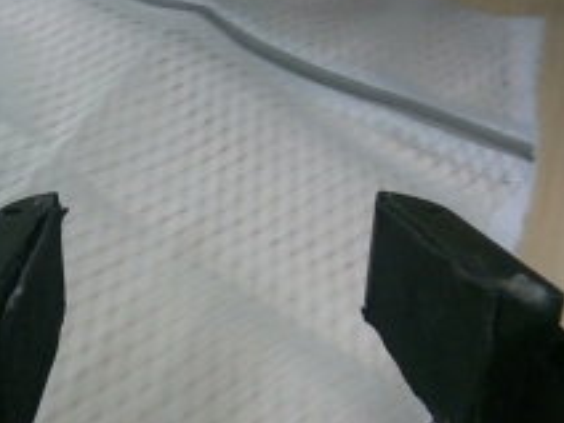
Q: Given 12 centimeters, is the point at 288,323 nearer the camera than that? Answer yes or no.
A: no
